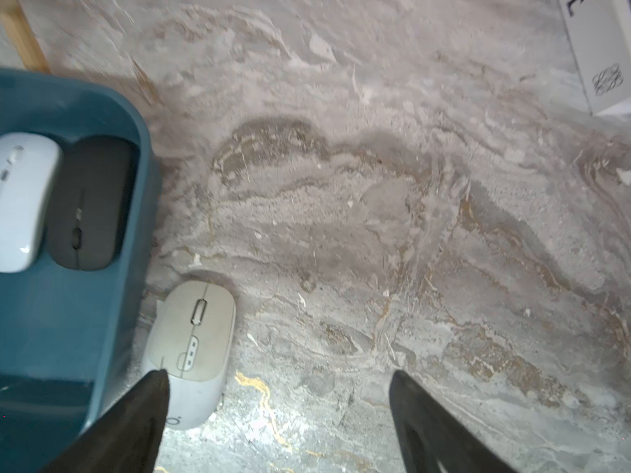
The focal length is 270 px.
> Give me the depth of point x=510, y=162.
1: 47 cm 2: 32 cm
2
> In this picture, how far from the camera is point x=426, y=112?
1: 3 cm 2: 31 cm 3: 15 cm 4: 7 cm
2
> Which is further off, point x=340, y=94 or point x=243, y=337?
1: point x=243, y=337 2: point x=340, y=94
2
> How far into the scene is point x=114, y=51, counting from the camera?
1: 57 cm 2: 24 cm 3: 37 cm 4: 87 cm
2
